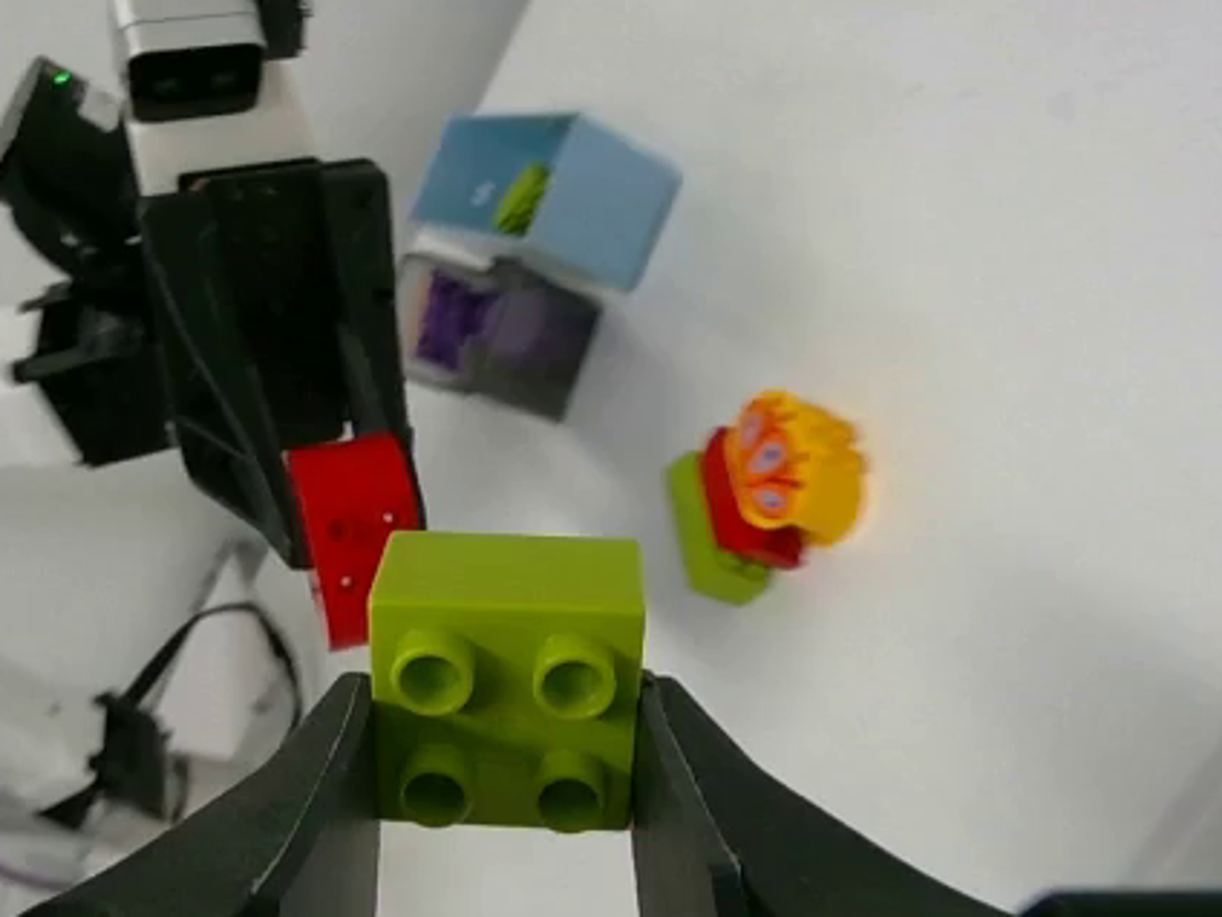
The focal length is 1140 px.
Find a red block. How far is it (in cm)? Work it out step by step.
Location: (353, 488)
Opposite edges: (306, 551), (419, 527)
Apparent size = sqrt((419 - 306)^2 + (551 - 527)^2) = 116 px
True size: about 3.4 cm
Depth = focal length * true size / apparent size = 1140 * 3.4 / 116 = 33.4 cm
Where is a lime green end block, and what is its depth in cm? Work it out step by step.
Location: (719, 575)
Opposite edges: (666, 472), (744, 600)
Apparent size = sqrt((744 - 666)^2 + (600 - 472)^2) = 150 px
True size: about 6.8 cm
Depth = focal length * true size / apparent size = 1140 * 6.8 / 150 = 51.7 cm
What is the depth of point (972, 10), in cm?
47.6
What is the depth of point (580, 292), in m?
0.655
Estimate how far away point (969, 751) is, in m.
0.381
